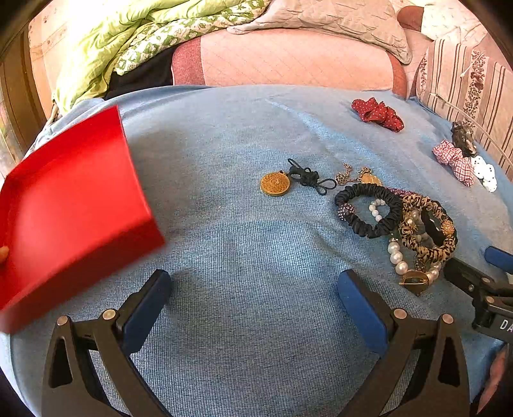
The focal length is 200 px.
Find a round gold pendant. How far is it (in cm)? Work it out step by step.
Pixel: (275, 184)
Edge pixels: (260, 184), (290, 184)
Size in pixels = 290 − 260 = 30 px
Actual size ≈ 2.5 cm
Distance = focal length × actual size / size in pixels = 200 × 2.5 / 30 = 16.7 cm
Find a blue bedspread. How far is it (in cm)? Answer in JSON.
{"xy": [253, 333], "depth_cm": 8.8}
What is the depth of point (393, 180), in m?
0.17
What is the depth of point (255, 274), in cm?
11.2
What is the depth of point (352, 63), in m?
0.42
